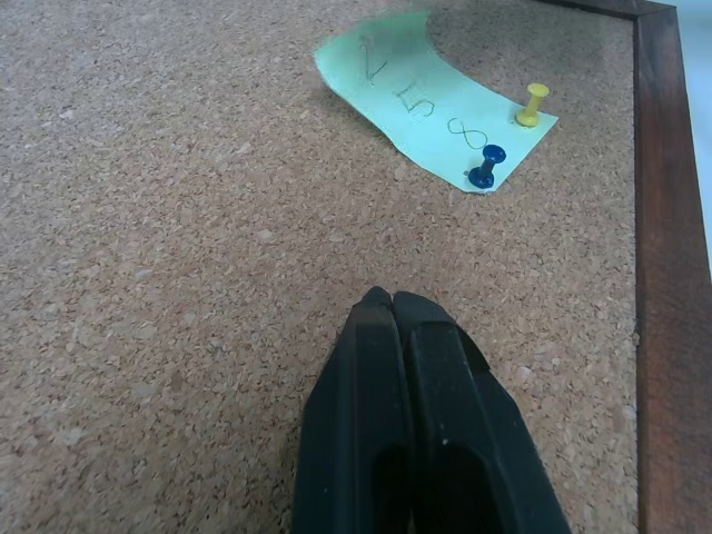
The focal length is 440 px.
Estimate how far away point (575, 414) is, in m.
0.094
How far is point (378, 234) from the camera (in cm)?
12.0
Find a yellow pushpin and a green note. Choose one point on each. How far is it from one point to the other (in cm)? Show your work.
Yellow pushpin: pixel (527, 117), depth ≈ 14.9 cm
Green note: pixel (384, 67), depth ≈ 15.6 cm
Difference across the image ≈ 5.3 cm
Depth difference = 15.6 − 14.9 = 0.7 cm
Straight-line distance = √(difference across the image² + depth difference²) = √(5.3² + 0.7²) = 5.3 cm
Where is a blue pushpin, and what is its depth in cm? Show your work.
Pixel: (481, 177)
Opposite edges: (477, 186), (497, 146)
Size in pixels = √((497 − 477)² + (186 − 146)²) = 45 px
Real size ≈ 1.3 cm
Depth = focal length × real size / size in pixels = 440 × 1.3 / 45 = 12.7 cm
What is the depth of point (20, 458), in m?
0.084
